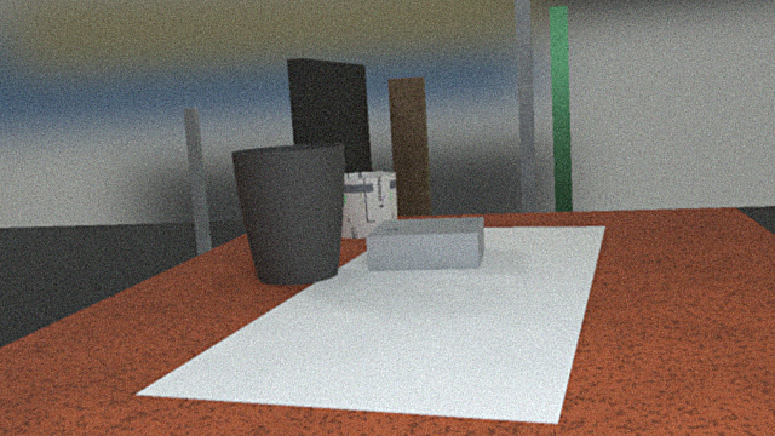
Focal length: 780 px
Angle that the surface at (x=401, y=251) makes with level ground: 90 deg
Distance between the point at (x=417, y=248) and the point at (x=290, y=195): 13 cm
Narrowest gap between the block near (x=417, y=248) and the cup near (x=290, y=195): 2 cm
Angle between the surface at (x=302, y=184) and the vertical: 4 deg
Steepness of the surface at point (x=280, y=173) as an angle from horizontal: 87 deg
